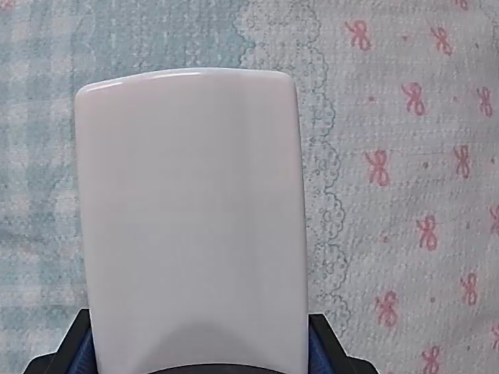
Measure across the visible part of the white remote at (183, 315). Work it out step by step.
Actual size: about 5.5 cm
Edges: (91, 322), (306, 306)
Size in the image = sqrt((306 - 91)^2 + (322 - 306)^2) = 216 px
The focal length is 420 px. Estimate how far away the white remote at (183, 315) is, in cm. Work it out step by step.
Depth = focal length * actual size / size in the image = 420 * 5.5 / 216 = 10.7 cm
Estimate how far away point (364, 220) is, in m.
0.166
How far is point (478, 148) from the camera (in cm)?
17.3
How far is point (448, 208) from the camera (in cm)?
17.0
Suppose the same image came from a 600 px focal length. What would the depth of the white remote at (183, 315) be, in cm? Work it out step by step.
Depth = focal length * actual size / size in the image = 600 * 5.5 / 216 = 15.3 cm
